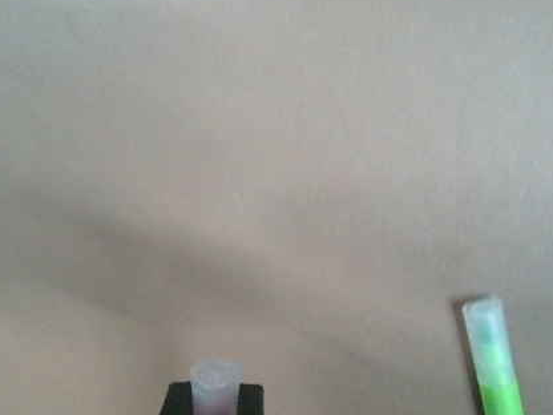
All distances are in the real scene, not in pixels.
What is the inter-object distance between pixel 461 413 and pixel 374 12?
0.565ft

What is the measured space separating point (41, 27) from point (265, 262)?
0.431ft

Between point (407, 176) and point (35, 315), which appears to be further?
point (35, 315)

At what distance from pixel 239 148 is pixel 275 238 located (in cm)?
4.0

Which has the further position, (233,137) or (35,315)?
(35,315)

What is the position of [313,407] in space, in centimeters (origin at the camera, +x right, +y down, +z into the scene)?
(1.7, 9.2, 23.3)

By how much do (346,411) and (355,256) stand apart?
75 mm

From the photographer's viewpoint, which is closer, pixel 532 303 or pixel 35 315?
pixel 532 303

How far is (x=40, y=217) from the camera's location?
0.22 m

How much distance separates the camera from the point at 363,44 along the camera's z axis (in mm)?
197

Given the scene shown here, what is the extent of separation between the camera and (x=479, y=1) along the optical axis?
191 mm

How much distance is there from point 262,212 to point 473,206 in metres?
0.08

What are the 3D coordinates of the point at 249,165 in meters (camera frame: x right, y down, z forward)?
(-0.011, -0.017, 0.211)

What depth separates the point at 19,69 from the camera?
0.21 meters

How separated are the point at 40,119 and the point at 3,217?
0.05 m

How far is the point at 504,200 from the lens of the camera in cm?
20.6

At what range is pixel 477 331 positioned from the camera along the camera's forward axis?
0.21m

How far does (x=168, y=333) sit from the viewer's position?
23.1 centimetres

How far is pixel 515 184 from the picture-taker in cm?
20.4

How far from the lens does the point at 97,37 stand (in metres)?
0.20

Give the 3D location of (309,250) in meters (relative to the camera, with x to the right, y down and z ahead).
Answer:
(0.013, 0.018, 0.217)
